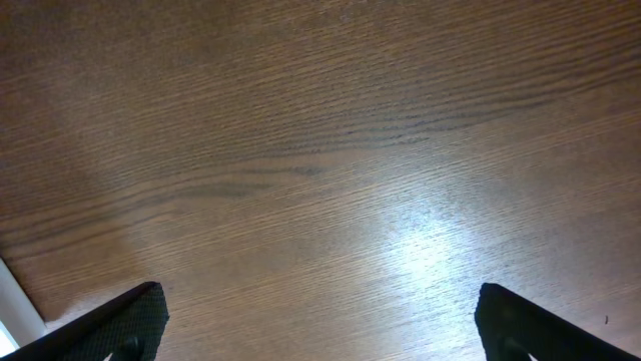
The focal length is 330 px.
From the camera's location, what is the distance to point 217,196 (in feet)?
0.72

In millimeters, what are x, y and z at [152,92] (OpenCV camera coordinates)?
(-100, -52, 196)

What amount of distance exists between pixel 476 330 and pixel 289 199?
207 mm

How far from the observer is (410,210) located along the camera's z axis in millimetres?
240

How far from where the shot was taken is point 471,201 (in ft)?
0.80

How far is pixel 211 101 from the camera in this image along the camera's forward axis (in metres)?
0.20

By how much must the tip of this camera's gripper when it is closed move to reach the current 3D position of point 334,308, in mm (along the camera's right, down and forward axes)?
(13, 69, 166)

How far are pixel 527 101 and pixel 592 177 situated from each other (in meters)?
0.09

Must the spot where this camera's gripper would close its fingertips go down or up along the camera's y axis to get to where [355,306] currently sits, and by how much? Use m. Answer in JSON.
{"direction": "down", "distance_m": 0.068}

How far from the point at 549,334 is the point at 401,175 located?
168 millimetres

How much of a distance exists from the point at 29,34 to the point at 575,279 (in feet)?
1.41

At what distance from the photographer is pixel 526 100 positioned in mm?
222

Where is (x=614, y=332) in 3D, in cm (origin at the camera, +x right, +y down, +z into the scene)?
(27.8, 14.3, 30.2)

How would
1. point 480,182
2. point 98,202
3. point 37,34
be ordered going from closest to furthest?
1. point 37,34
2. point 98,202
3. point 480,182

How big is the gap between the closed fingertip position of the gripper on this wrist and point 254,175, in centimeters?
13.6

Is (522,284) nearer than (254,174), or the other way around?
(254,174)

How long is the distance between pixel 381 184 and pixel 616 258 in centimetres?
22.4

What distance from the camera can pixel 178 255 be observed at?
23.2cm

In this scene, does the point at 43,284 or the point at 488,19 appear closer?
the point at 488,19

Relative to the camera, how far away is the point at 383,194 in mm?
233

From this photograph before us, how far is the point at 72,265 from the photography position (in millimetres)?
226

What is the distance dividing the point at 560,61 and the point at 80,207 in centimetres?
33.5

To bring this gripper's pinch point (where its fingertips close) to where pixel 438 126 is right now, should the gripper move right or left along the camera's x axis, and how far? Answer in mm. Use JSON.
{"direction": "right", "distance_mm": 82}

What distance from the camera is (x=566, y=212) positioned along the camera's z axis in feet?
0.83

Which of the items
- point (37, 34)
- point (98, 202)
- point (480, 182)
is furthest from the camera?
point (480, 182)

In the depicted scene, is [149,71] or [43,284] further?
[43,284]

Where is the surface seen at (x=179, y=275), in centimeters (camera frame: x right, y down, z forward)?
(-10.1, 7.0, 23.7)
